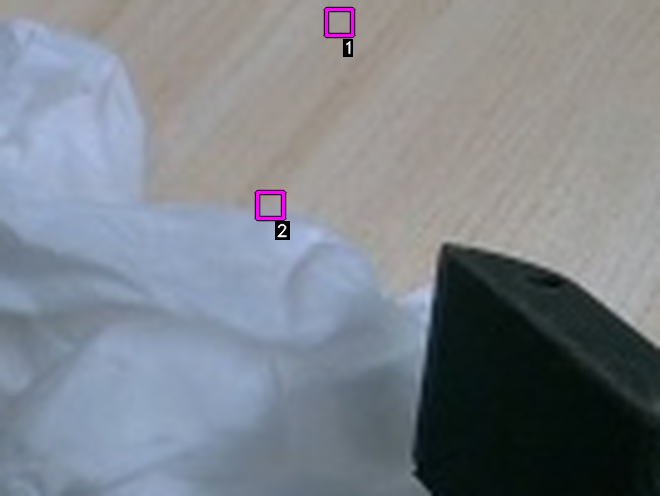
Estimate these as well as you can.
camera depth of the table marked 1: 153mm.
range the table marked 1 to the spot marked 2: 33mm.
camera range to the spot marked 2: 134mm.
